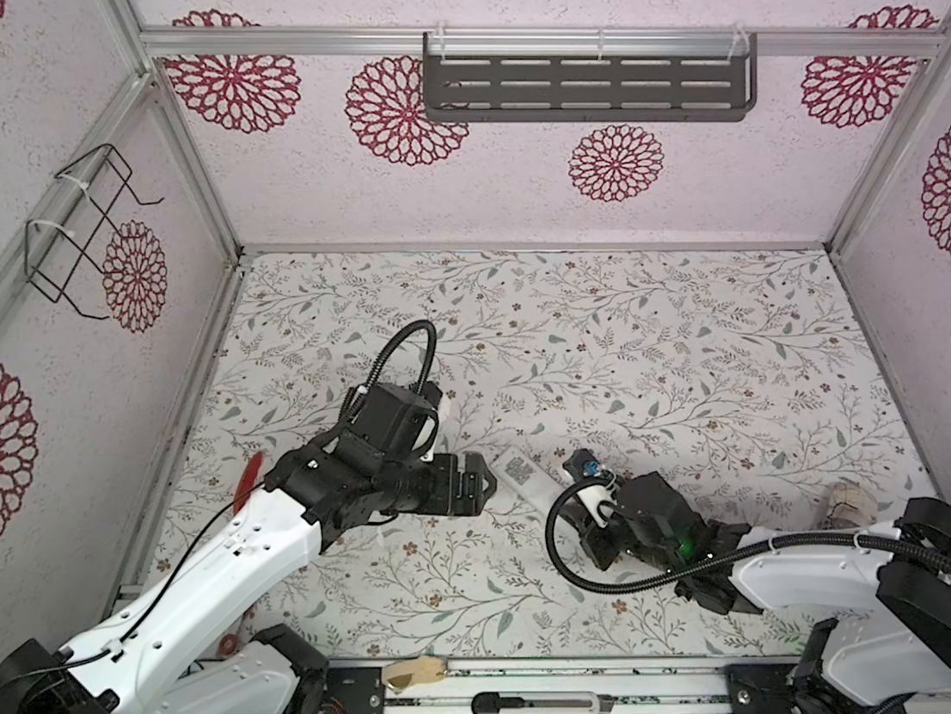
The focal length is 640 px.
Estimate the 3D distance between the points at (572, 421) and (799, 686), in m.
0.443
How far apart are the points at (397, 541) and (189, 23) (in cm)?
80.4
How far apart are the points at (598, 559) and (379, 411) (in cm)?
35.1
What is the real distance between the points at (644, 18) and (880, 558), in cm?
77.0
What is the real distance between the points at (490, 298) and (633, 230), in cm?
32.7
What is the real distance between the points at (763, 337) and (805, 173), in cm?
31.7
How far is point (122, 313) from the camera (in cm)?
93.7
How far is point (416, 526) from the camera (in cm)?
89.5
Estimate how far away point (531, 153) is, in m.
1.124
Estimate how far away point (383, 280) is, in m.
1.190
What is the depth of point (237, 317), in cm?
114.3
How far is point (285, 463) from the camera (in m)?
0.562
